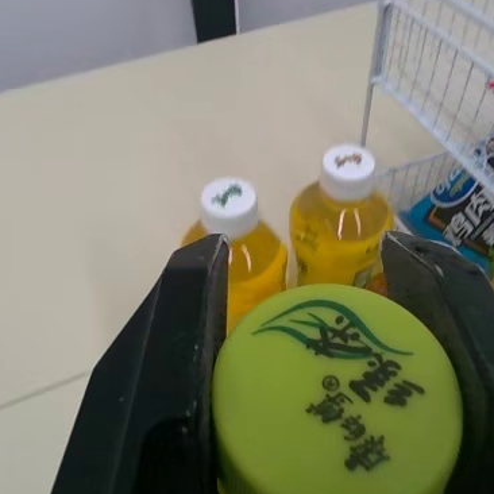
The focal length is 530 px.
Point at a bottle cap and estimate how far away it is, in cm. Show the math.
Position in the image: (228, 200)
Endpoints: (229, 177), (229, 236)
Size in pixels = 236 − 177 = 59 px
True size ≈ 3.2 cm
Distance = focal length × true size ÷ size in pixels = 530 × 3.2 ÷ 59 = 28.7 cm
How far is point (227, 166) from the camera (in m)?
0.506
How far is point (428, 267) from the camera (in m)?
0.081
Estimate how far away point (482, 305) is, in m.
0.072
